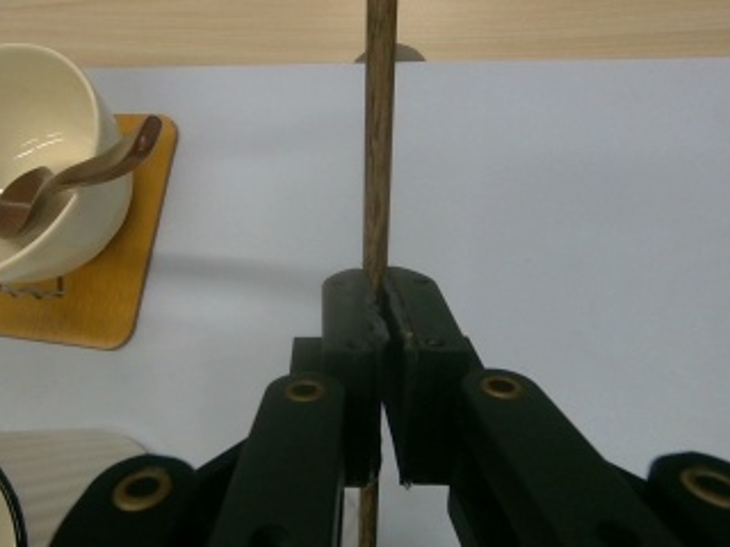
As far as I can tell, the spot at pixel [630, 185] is 25.2cm from the camera.
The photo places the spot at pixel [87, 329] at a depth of 25.9cm.
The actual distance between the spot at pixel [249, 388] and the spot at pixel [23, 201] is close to 16.1cm.
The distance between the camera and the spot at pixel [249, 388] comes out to 24.5cm.
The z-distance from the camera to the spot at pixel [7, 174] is 26.7cm.
